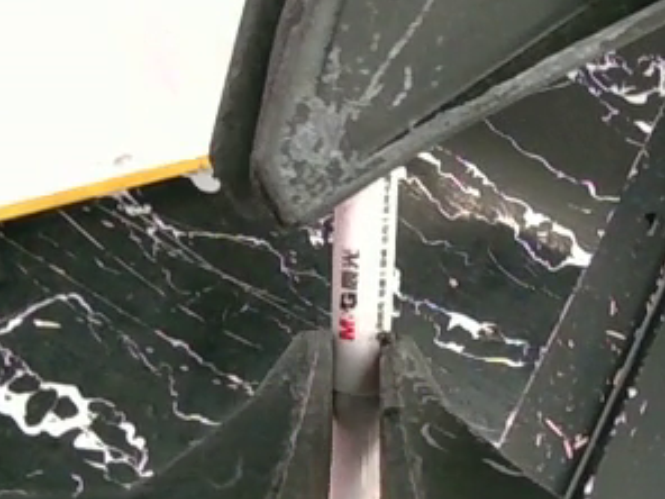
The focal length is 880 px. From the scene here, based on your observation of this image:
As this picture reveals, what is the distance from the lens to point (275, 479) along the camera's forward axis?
8.6 centimetres

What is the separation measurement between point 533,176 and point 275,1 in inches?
12.58

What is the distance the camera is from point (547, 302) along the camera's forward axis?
1.365ft

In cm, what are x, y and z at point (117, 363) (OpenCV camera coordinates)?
(-9.2, 4.9, 38.2)

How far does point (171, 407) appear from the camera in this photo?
380 mm

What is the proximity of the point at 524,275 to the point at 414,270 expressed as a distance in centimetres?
5.4

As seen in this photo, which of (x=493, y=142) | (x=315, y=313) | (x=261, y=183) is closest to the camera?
(x=261, y=183)

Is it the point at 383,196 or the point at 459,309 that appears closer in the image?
the point at 383,196

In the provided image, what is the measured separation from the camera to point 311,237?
410 mm

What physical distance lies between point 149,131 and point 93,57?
0.125ft

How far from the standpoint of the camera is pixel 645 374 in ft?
1.34

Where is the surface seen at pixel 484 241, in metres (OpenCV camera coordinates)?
(0.073, -0.004, 0.421)

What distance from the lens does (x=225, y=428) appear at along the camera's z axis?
0.10m

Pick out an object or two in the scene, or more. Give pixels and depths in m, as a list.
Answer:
- marker (358,311): 0.137 m

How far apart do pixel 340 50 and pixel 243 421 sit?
0.175ft

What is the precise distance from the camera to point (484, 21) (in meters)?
0.14

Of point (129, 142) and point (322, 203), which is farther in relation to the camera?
point (129, 142)

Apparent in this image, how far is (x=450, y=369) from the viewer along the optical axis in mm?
401
